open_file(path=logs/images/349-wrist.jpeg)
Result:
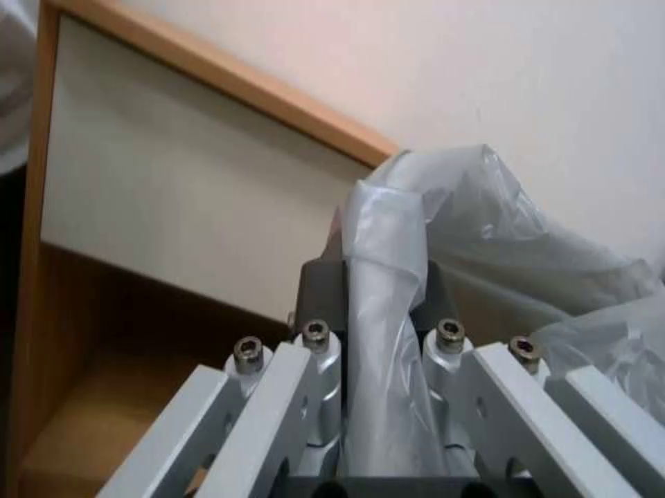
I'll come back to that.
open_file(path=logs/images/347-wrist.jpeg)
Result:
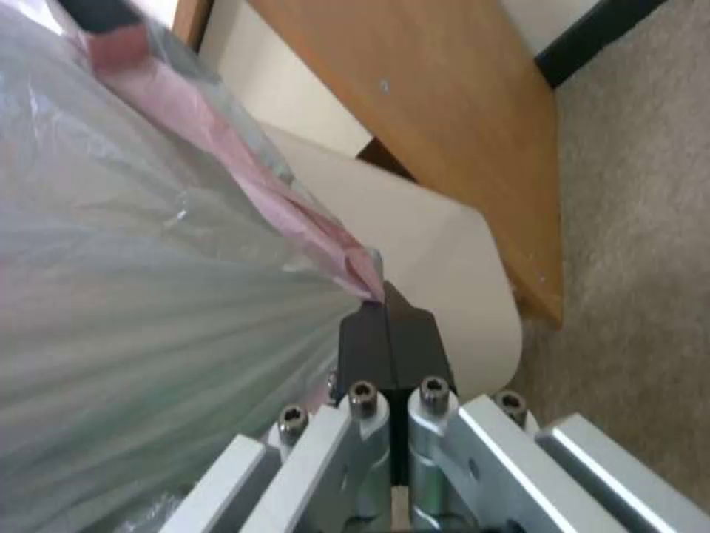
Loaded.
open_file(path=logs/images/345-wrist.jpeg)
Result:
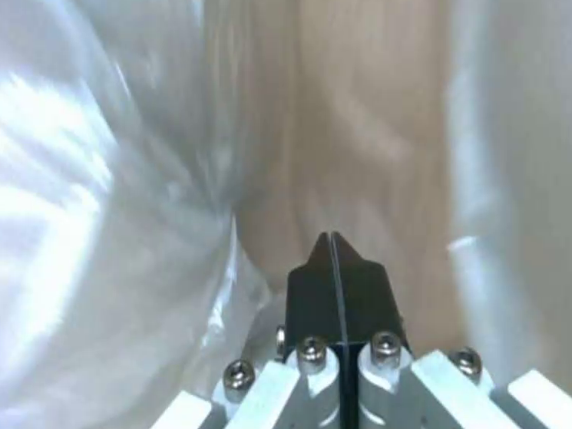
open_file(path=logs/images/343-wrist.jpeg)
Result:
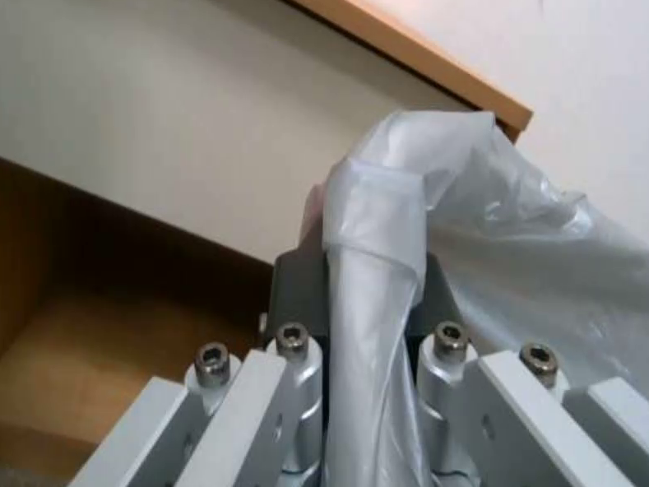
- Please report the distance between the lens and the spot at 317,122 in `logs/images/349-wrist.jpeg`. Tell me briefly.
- Somewhere near 10.8 inches.
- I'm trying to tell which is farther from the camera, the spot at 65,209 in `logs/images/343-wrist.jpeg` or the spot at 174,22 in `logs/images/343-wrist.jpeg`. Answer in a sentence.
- It's the spot at 65,209 in `logs/images/343-wrist.jpeg`.
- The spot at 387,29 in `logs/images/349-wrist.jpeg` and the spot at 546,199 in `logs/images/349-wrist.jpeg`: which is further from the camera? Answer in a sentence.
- The spot at 546,199 in `logs/images/349-wrist.jpeg` is more distant.
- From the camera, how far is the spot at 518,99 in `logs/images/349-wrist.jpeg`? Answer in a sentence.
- It's about 25.3 inches away.
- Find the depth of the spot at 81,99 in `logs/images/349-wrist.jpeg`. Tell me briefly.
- Close to 10.3 inches.
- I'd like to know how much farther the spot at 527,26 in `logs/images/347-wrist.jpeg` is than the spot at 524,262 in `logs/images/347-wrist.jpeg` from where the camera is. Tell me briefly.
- Just about 5.3 inches.
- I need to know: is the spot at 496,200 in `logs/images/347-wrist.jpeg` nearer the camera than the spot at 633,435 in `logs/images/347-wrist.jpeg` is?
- Nope
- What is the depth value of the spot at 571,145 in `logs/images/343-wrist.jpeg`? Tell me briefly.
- Close to 25.6 inches.
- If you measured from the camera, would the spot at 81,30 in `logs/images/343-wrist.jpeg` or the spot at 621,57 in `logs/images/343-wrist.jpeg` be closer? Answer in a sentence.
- The spot at 81,30 in `logs/images/343-wrist.jpeg` is closest.
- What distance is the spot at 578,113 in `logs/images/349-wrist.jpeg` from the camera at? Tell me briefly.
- Close to 26.3 inches.
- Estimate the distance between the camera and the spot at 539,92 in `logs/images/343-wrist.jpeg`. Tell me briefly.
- Depth: 24.1 inches.
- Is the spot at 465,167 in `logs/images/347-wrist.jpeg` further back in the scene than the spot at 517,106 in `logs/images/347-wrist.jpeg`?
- Nope
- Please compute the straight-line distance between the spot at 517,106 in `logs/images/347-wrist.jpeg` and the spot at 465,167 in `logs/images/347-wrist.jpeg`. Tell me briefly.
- Roughly 6.8 inches in a straight line.
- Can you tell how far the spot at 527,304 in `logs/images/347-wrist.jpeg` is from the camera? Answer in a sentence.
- The camera is 16.2 inches from the spot at 527,304 in `logs/images/347-wrist.jpeg`.
